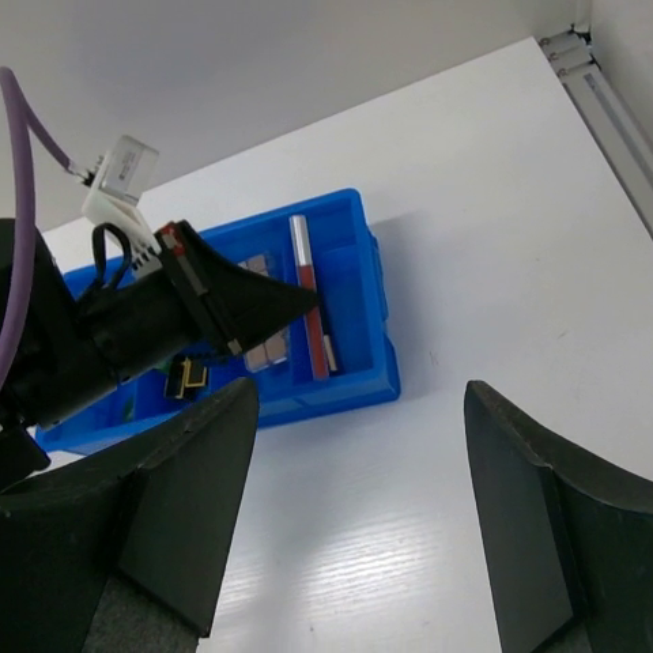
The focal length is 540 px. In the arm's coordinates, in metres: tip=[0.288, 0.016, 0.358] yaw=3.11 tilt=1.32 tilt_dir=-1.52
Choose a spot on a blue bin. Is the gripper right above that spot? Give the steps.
Blue bin: pixel (344, 245)
Where the gripper would land: (491, 511)
Gap right in the picture ≈ -0.135 m
Gap up in the picture ≈ 0.277 m
Picture right, in the arm's axes = (cos(yaw), sin(yaw)) = (cos(3.11), sin(3.11)) = (-1.000, 0.032)
Picture up, in the arm's axes = (-sin(yaw), cos(yaw)) = (-0.032, -1.000)
Move = gap right × picture right + gap up × picture up = -0.135 × (-1.000, 0.032) + 0.277 × (-0.032, -1.000) = (0.126, -0.281) m
New position = tip + move = (0.288, 0.016) + (0.126, -0.281) = (0.414, -0.265) m
Distance to move = √(0.126² + (-0.281)²) = 0.308 m
Lined up (within 0.02 m)? 0.308 ≥ 0.02, so no
